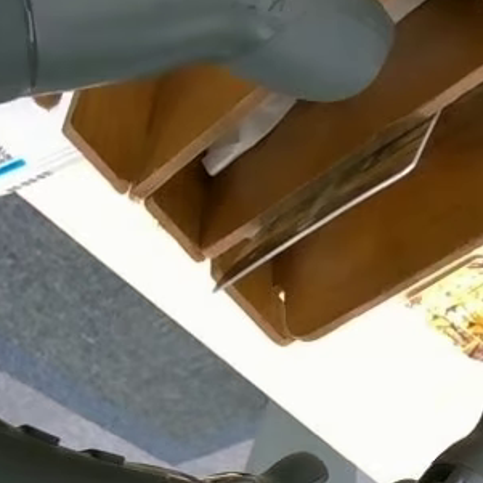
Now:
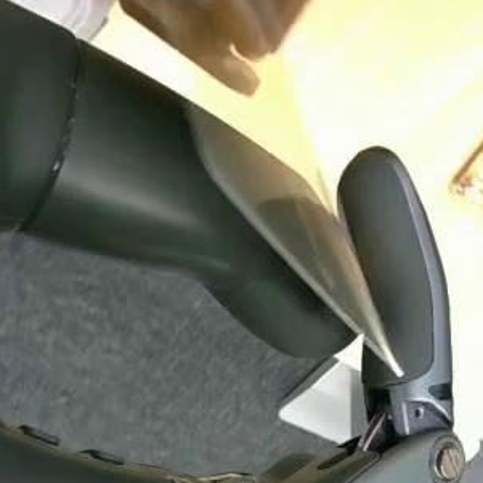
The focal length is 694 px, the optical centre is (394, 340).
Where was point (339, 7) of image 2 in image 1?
hidden
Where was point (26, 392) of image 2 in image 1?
out of view
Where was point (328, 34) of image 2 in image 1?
hidden
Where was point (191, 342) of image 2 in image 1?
hidden
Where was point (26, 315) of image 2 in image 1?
out of view
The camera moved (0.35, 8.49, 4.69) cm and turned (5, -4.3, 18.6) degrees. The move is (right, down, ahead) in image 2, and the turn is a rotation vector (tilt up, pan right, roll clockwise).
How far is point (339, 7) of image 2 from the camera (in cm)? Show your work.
Same point in image 1: hidden, so can't triangulate
Depth by eye: about 28.2 cm
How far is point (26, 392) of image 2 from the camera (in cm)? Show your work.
Same point in image 1: out of view, so can't triangulate
Depth by eye: about 136.8 cm
